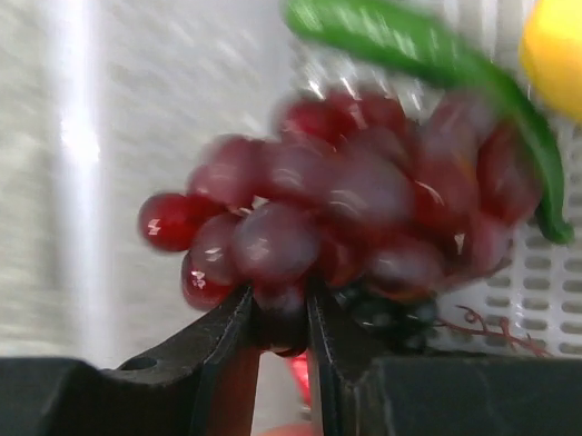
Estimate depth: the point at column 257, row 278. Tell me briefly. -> Close to 12.2cm.
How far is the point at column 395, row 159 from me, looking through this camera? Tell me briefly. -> It's 14.0cm away.
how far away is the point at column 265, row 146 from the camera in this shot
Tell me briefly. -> About 14.3cm from the camera.
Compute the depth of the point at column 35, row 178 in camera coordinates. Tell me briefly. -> Around 30.9cm.
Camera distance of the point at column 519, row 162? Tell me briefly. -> It's 15.1cm away.
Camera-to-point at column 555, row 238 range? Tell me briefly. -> 17.5cm.
